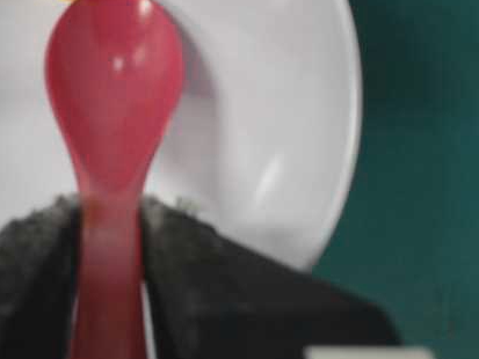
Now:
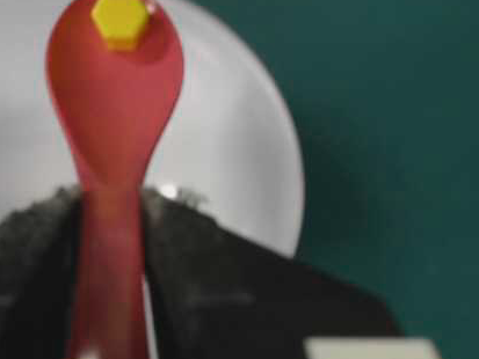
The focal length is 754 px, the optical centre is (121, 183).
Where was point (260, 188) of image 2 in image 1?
[299, 116]
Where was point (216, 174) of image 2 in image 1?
[245, 72]
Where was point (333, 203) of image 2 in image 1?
[395, 98]
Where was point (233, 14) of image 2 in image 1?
out of view
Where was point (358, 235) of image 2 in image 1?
[420, 143]
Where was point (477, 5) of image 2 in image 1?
out of view
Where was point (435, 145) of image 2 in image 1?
out of view
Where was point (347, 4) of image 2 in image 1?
out of view
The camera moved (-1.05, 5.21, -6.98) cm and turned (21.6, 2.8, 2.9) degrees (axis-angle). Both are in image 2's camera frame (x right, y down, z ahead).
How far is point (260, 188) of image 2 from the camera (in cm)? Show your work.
Match in image 1: (299, 116)
Lens distortion: small
Without the rotation = (299, 116) rotated by (-21.6, -2.8, -2.9) degrees = (270, 397)
Parallax in y = 397 - 188 = 209 px
Pixels from centre = 397 - 183 = 214 px
Depth = (focal length × move down - pixels from centre × move ahead) / parallax = (754 × 5.21 - 214 × (-6.98)) / 209 = (3928.34 - (-1493.72)) / 209 = 5422.06 / 209 = 25.9 cm
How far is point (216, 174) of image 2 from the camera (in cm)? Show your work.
Match in image 1: (245, 72)
Lens distortion: small
Without the rotation = (245, 72) rotated by (-21.6, -2.8, -2.9) degrees = (210, 355)
Parallax in y = 355 - 174 = 181 px
Pixels from centre = 355 - 183 = 172 px
Depth = (focal length × move down - pixels from centre × move ahead) / parallax = (754 × 5.21 - 172 × (-6.98)) / 181 = (3928.34 - (-1200.56)) / 181 = 5128.9 / 181 = 28.3 cm
